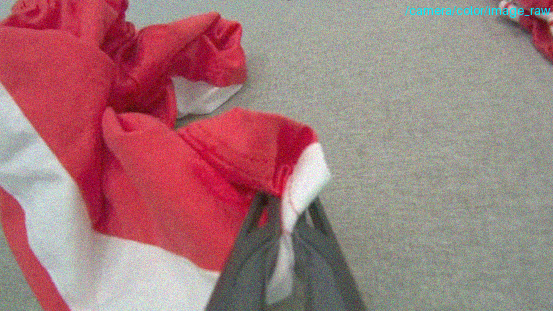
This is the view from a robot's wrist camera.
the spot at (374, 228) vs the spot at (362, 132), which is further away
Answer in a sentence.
The spot at (362, 132) is the farther one.

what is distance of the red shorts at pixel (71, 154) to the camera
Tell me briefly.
Close to 4.7 inches.

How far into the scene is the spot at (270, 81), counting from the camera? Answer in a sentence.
The spot at (270, 81) sits about 9.2 inches away.

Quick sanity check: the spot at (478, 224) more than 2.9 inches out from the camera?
yep

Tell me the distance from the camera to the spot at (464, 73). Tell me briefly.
Around 7.5 inches.

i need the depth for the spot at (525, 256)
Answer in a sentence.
That's 4.5 inches.

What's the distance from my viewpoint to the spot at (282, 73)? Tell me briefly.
Looks like 9.4 inches.

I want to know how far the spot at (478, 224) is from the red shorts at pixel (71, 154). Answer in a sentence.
I'd say 6.5 inches.

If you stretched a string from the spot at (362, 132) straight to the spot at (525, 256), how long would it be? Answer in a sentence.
It comes to 3.7 inches.

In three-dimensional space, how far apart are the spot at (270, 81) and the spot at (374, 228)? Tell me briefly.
5.5 inches or so.

